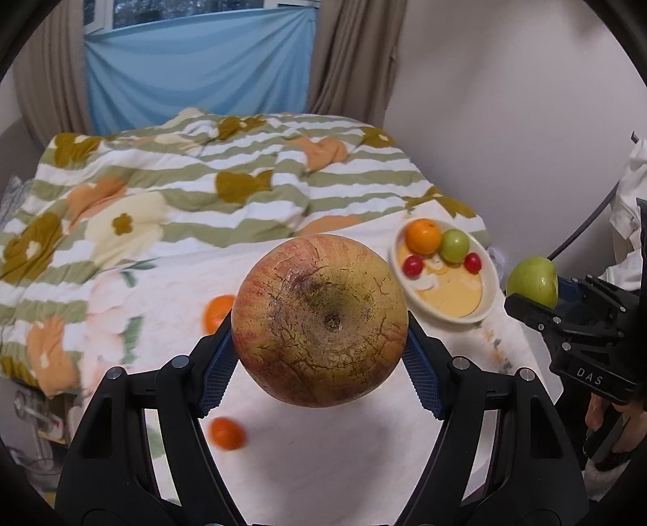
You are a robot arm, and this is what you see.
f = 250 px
The camera sees the red apple at (319,320) at a depth of 0.078 m.
The spot at (463,122) has a depth from the camera of 0.806 m.
Measured from the camera, the spot at (246,357) is 0.076 m away.
